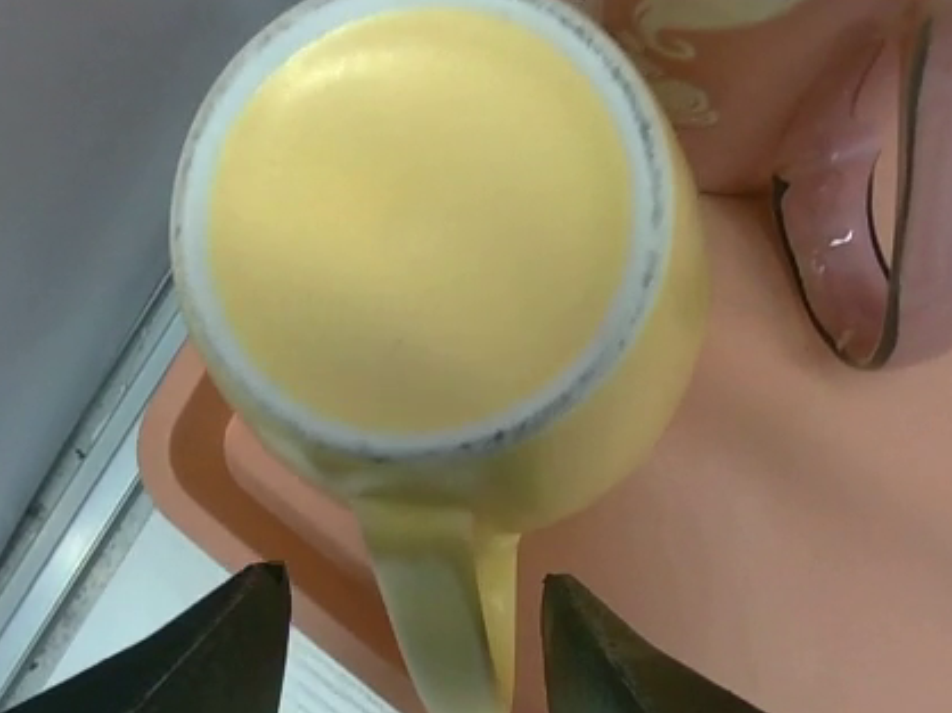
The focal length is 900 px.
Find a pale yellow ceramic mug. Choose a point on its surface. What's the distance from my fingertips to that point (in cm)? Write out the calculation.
Where the fingertips would meet: pixel (409, 589), depth ≈ 14.9 cm
Pale yellow ceramic mug: pixel (440, 269), depth ≈ 9.6 cm
Ahead = object depth - fingertip depth = 9.6 - 14.9 = -5.3 cm
Right of the fingertips ≈ 0.5 cm
Down from the fingertips ≈ -4.0 cm
Straight-line distance = √(ahead² + right² + down²) = √((-5.3)² + 0.5² + (-4.0)²) = 6.7 cm
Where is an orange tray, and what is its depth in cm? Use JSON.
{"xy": [916, 556], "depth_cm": 19.5}
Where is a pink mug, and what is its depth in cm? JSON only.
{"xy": [770, 37], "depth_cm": 12.4}
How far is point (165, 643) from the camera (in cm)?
10.8
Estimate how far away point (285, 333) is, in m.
0.10
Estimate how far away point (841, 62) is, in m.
0.13
